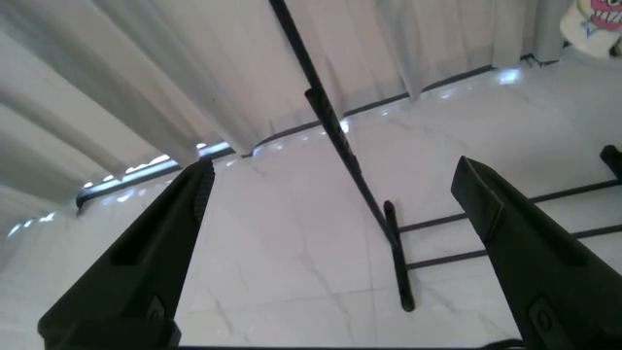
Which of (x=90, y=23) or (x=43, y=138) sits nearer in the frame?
(x=90, y=23)

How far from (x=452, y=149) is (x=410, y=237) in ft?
1.372

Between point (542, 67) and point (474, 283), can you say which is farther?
point (542, 67)

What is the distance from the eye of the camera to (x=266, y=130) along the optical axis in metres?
1.736

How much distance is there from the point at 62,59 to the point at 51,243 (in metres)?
1.402

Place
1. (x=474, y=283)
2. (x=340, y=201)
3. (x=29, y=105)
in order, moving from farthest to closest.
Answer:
(x=29, y=105) > (x=340, y=201) > (x=474, y=283)

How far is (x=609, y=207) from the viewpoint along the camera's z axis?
0.927 m

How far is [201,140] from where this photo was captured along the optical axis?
183.9cm

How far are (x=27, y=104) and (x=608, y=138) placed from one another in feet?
8.376

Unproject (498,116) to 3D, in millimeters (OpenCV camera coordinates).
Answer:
(766, -242, 1270)

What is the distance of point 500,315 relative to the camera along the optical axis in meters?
0.884

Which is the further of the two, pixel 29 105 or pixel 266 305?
pixel 29 105

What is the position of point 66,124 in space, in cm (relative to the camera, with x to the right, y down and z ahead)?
(-136.8, -28.7, 175.6)

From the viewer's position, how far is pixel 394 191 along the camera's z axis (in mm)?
1269

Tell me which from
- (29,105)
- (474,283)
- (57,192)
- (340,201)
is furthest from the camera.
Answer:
(57,192)

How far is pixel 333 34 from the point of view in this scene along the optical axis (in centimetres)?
133.0

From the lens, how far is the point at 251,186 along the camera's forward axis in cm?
162.8

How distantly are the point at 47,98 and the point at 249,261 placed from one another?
135.4cm

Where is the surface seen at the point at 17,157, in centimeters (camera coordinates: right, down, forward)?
(-179.4, -11.6, 191.1)

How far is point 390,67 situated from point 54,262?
89.25 inches

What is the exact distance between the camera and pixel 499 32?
128.1 centimetres

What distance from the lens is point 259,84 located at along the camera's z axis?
150.8 cm

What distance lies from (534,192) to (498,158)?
179 mm
